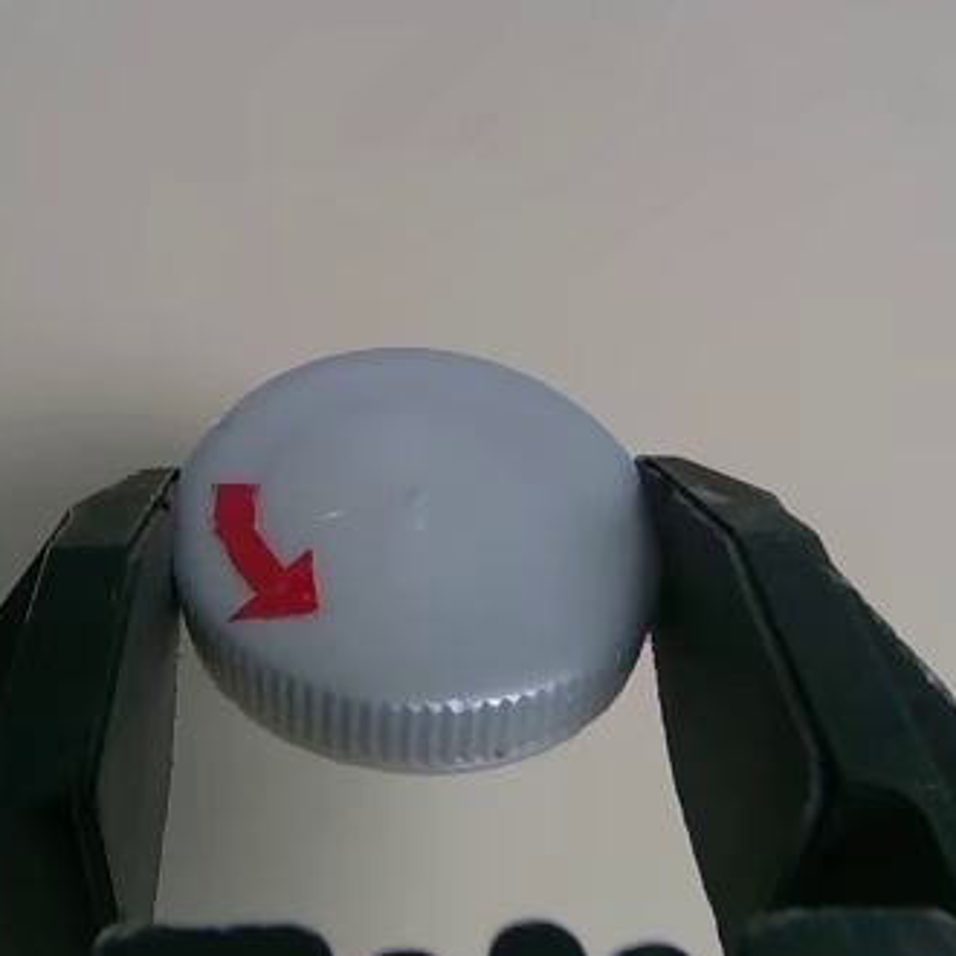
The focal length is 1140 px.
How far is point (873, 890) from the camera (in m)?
0.078
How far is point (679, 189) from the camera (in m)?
0.289
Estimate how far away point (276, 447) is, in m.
0.121
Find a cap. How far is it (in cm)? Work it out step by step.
Position in the image: (415, 554)
Endpoints: (178, 562), (656, 562)
Size in pixels = 656 − 178 = 478 px
True size ≈ 4.8 cm
Depth = focal length × true size ÷ size in pixels = 1140 × 4.8 ÷ 478 = 11.4 cm
